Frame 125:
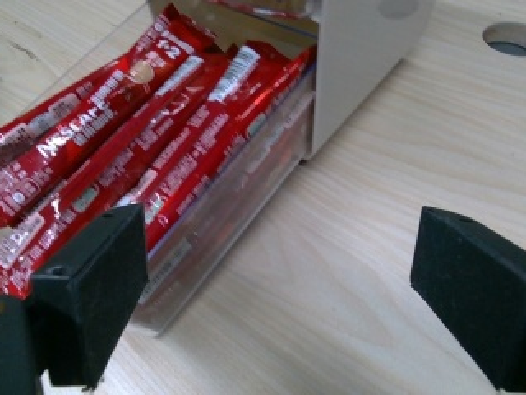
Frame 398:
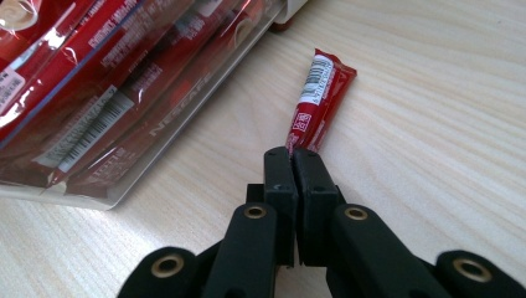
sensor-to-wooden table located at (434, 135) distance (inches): 5.2
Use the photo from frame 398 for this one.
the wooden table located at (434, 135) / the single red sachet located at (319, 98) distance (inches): 2.6
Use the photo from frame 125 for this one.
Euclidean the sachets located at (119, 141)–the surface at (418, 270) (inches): 5.0
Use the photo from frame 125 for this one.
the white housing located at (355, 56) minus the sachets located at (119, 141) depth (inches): 1.6
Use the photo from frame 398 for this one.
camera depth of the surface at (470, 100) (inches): 5.5
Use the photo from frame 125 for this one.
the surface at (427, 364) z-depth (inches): 6.6
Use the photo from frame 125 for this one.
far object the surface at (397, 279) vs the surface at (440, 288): surface at (397, 279)
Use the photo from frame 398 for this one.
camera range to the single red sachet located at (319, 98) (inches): 4.5
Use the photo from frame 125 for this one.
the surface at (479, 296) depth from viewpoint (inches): 3.0
